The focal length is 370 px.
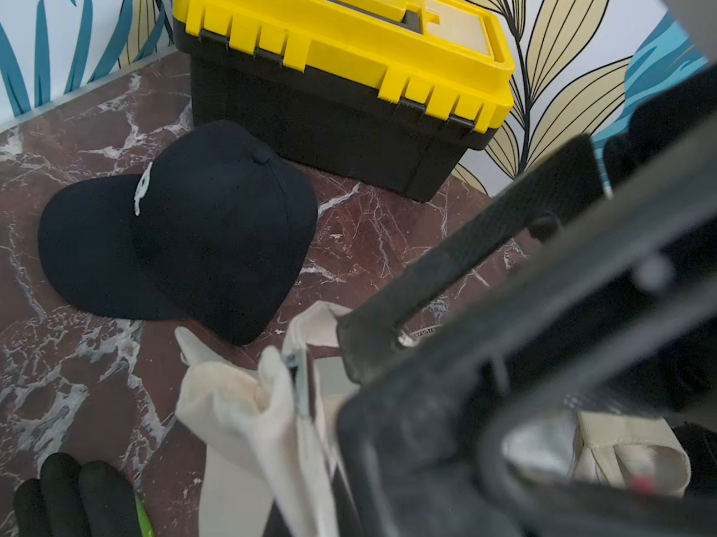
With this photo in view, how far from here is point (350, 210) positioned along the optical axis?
471 millimetres

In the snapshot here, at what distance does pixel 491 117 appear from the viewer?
0.402m

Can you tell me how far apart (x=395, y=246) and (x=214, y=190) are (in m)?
0.245

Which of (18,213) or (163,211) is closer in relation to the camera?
(163,211)

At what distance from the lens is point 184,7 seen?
0.332 metres

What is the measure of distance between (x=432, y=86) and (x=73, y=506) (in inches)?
17.09

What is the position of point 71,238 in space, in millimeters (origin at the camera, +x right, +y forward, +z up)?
(-255, 300, 25)

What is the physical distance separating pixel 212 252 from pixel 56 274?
14.7 centimetres

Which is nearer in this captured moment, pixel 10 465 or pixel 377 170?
pixel 10 465

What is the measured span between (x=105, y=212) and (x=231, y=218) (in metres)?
0.149

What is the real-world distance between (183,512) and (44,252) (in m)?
0.230

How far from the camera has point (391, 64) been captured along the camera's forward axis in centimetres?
37.2

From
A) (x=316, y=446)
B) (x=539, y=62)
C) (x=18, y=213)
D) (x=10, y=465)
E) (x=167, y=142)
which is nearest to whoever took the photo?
(x=316, y=446)

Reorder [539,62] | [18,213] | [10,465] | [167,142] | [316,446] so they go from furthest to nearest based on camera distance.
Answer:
[539,62] → [167,142] → [18,213] → [10,465] → [316,446]

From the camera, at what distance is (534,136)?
0.569 metres

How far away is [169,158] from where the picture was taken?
0.290 metres

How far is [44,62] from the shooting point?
397 mm

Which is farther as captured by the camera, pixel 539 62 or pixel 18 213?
pixel 539 62

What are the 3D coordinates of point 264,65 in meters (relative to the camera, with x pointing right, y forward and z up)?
(-0.097, 0.367, 0.194)

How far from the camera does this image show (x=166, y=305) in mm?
316

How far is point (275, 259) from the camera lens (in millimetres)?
298

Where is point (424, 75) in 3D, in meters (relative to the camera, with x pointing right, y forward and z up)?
(0.064, 0.381, 0.182)

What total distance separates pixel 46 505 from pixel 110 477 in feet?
0.117
